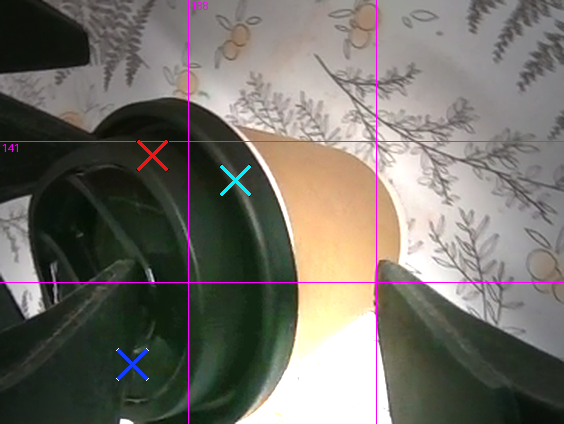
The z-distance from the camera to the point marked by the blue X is 14.0 cm.
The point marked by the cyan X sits 13.7 cm from the camera.
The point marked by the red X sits 13.9 cm from the camera.
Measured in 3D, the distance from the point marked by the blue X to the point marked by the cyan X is 4.9 cm.
